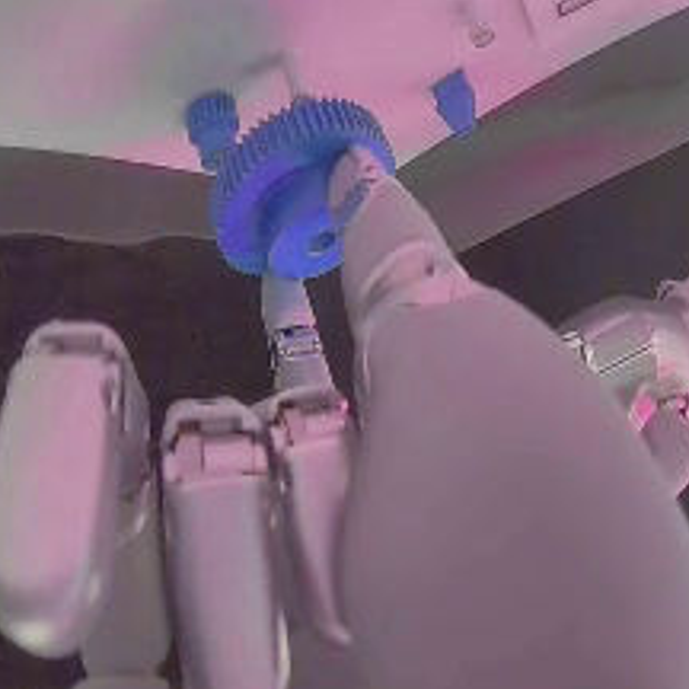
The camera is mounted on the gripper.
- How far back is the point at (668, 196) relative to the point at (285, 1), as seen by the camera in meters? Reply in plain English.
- Roughly 0.362 m farther from the camera.
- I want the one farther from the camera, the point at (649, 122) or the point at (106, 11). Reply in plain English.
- I think the point at (649, 122).
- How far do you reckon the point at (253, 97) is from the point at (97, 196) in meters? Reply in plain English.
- Around 0.090 m, point to point.
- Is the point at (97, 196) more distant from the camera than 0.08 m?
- yes
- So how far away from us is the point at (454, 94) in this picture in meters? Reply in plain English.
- It's roughly 0.205 m from the lens.
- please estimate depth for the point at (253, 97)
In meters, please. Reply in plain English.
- The point at (253, 97) sits about 0.176 m away.
